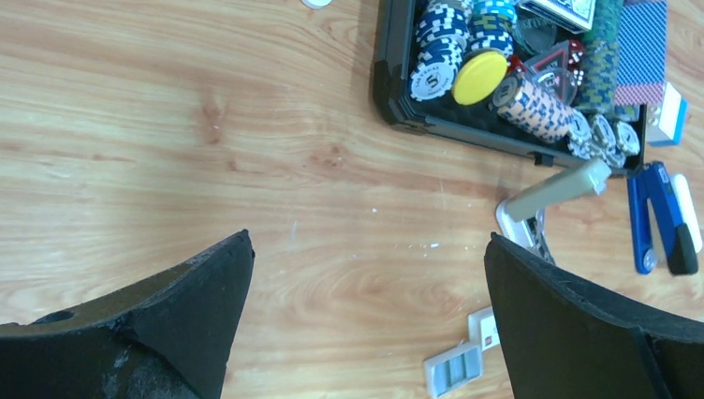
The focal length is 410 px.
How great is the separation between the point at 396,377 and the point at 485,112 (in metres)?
0.241

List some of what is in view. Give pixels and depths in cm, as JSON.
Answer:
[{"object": "white poker chip", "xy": [431, 80], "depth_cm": 30.7}, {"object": "case", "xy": [386, 60], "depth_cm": 30.3}]

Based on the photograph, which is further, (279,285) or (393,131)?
(393,131)

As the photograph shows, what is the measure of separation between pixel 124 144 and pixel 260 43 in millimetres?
111

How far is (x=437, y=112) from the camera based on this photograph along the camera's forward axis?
0.322 meters

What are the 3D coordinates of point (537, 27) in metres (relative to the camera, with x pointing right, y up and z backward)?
(0.177, 0.164, -0.373)

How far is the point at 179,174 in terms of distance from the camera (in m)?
0.262

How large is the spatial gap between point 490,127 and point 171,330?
0.316m

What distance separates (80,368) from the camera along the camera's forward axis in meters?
0.063

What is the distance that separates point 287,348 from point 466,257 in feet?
0.596

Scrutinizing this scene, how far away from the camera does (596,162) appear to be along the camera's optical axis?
290mm

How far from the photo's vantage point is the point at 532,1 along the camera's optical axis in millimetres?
344

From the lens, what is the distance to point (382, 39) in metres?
0.310

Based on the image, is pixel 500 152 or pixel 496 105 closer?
pixel 496 105

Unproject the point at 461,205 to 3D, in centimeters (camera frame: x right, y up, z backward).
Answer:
(10.2, -0.6, -37.1)

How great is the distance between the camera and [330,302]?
311 millimetres

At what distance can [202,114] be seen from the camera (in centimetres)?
26.7

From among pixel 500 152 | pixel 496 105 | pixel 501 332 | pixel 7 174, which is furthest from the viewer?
pixel 500 152
